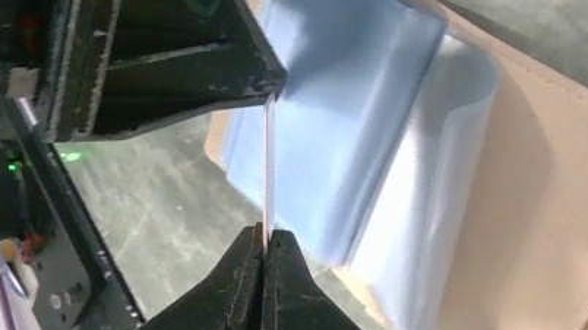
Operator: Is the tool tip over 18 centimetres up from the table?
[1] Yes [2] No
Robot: 2
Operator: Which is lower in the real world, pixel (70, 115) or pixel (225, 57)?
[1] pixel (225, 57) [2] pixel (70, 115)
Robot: 1
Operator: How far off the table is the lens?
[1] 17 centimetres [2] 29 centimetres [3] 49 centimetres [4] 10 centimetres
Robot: 1
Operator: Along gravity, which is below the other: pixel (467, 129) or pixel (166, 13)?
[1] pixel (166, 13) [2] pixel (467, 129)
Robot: 2
